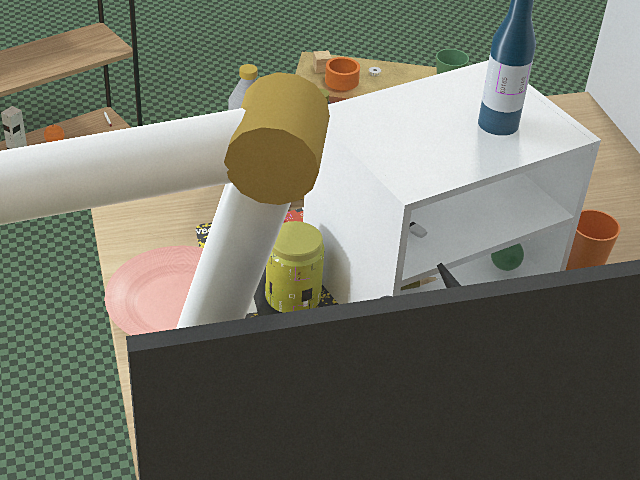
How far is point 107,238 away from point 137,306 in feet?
0.591

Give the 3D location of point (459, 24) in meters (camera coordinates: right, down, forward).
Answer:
(0.538, -0.831, 4.081)

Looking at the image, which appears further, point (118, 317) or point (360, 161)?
point (118, 317)

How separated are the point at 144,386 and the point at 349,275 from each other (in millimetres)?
669

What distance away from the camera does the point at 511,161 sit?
4.857 ft

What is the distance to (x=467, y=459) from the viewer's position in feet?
3.873

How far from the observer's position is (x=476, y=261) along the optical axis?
173.9cm

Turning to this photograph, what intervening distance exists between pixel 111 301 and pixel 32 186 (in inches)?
23.81

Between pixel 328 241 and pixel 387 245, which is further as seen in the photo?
pixel 328 241

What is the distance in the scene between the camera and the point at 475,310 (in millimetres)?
1021

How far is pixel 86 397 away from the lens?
8.400ft

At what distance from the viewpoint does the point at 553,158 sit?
59.08 inches

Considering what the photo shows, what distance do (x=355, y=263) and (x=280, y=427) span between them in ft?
1.777

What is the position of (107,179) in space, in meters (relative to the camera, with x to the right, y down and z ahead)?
(-0.207, -0.059, 1.033)

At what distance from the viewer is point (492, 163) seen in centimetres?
147.4

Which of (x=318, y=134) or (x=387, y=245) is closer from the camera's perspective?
(x=318, y=134)

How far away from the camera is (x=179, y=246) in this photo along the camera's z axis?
1.711 m

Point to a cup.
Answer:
(598,242)
